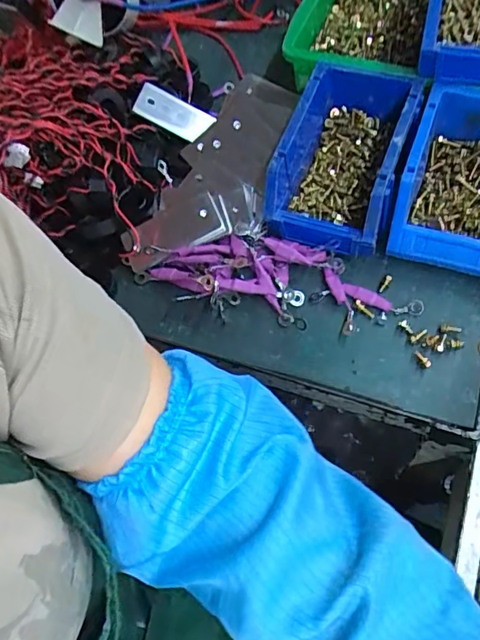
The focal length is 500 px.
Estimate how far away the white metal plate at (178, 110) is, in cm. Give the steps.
Edges: (137, 95), (205, 131)
True size ≈ 7.7 cm
Apparent size = √((205 − 137)² + (131 − 95)²) = 77 px
Depth = focal length × true size / apparent size = 500 × 7.7 / 77 = 50.0 cm
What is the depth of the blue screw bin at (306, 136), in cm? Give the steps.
Edges: (364, 71), (311, 245)
True size ≈ 16.5 cm
Apparent size = √((364 − 311)² + (245 − 71)²) = 182 px
Depth = focal length × true size / apparent size = 500 × 16.5 / 182 = 45.3 cm
